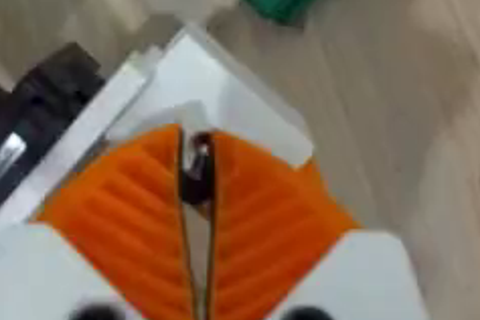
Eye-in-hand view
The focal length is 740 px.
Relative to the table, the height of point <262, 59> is 0 centimetres.
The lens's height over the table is 38 centimetres.
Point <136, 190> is 27 centimetres above the table.
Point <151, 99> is 17 centimetres above the table.
